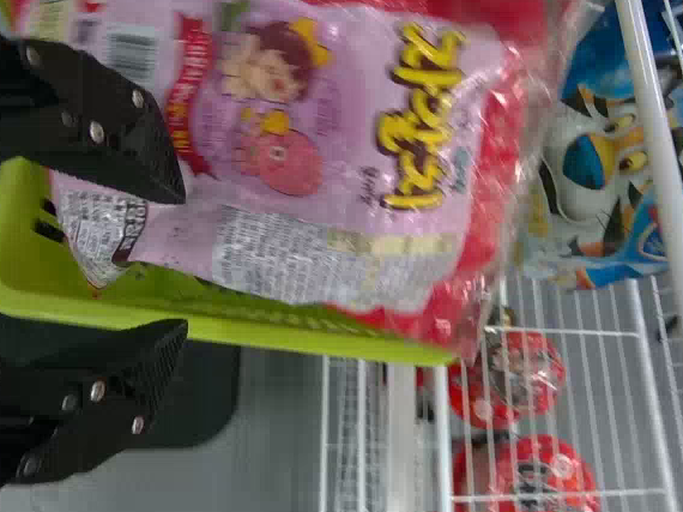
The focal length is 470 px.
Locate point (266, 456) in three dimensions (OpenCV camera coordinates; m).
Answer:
(-0.159, 0.427, 1.002)

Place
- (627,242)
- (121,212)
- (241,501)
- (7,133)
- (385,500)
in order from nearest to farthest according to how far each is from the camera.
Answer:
1. (7,133)
2. (121,212)
3. (627,242)
4. (385,500)
5. (241,501)

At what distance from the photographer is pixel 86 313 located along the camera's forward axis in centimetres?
27.8

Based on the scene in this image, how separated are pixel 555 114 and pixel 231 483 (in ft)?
2.982

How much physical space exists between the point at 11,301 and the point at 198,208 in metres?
0.166

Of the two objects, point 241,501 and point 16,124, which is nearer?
point 16,124

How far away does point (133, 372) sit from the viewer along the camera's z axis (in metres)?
0.144

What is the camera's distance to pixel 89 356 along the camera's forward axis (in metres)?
0.137

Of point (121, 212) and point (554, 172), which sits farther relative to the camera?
point (554, 172)

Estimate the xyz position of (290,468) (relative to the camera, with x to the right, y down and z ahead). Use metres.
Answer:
(-0.109, 0.456, 1.008)

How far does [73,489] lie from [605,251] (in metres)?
0.995

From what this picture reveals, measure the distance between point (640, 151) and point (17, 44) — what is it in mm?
434

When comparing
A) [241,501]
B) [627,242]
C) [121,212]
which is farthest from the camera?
[241,501]

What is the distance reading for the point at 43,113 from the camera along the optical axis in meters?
0.110

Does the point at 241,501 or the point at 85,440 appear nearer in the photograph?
the point at 85,440

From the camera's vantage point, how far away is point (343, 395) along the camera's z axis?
1.037 m

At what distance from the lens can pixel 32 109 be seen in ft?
0.359

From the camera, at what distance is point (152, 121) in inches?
5.67

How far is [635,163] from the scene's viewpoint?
0.394 meters

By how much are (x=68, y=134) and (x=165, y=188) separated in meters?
0.040

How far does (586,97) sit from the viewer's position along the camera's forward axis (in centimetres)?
43.6

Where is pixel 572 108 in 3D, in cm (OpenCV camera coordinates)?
(22.2, -14.2, 44.8)

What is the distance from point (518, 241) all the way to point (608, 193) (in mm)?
115
